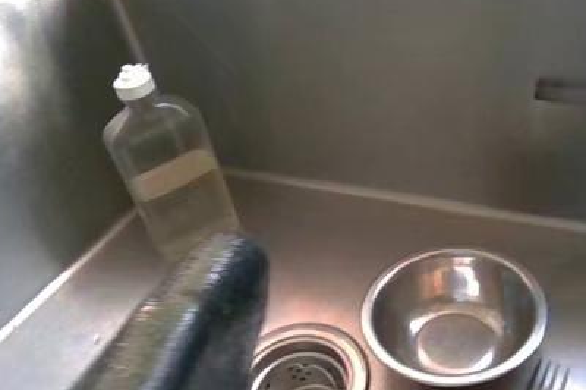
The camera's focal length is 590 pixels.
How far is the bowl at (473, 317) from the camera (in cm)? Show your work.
Real size ≈ 12.3 cm
Edges: (362, 317), (545, 317)
Apparent size = 545 − 362 = 183 px
Distance from the camera = focal length × real size / apparent size = 590 × 12.3 / 183 = 39.7 cm
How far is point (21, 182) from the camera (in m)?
0.484
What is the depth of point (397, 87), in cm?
47.2
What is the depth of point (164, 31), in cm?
53.6
